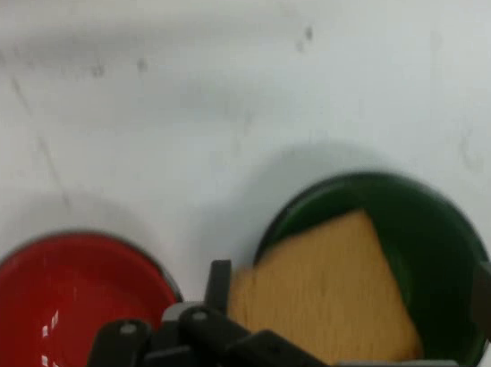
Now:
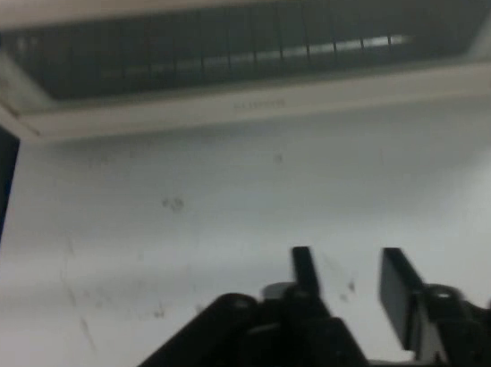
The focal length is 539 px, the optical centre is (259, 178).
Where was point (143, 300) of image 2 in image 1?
[79, 57]
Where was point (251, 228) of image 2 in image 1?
out of view
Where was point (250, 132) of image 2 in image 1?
out of view
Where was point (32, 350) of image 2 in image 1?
out of view
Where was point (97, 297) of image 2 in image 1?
[29, 56]
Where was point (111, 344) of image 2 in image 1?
[47, 104]
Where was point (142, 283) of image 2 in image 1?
[77, 39]
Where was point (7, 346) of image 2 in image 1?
out of view
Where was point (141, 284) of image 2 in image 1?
[76, 40]
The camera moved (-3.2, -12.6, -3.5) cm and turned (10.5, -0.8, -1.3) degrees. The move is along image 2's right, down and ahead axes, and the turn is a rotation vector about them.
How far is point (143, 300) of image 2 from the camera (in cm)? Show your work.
In image 1: (79, 57)
Lens distortion: small
Without the rotation = (79, 57) rotated by (-10.5, 0.8, 1.3) degrees = (93, 154)
Parallax in y = 154 − 300 = -146 px
Pixels from centre = 154 − 178 = -24 px
Depth = (focal length × move down − pixels from centre × move ahead) ÷ parallax = (539 × (-12.6) − (-24) × (-3.5)) ÷ (-146) = (-6791.4 − 84) ÷ (-146) = -6875.4 ÷ (-146) = 47.1 cm
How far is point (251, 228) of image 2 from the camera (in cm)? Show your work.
In image 1: out of view, so can't triangulate
Depth by eye ≈ 48.5 cm
